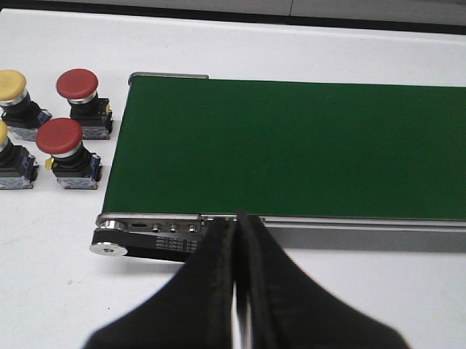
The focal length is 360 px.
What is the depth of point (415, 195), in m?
0.299
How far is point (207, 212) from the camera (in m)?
0.283
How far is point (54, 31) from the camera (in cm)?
49.3
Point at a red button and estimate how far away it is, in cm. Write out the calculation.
Position in the image: (60, 135)
Edge pixels: (36, 137), (81, 137)
Size in pixels = 81 − 36 = 45 px
True size ≈ 3.7 cm
Distance = focal length × true size / size in pixels = 360 × 3.7 / 45 = 29.6 cm
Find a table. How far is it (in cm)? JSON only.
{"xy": [59, 291], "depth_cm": 31.0}
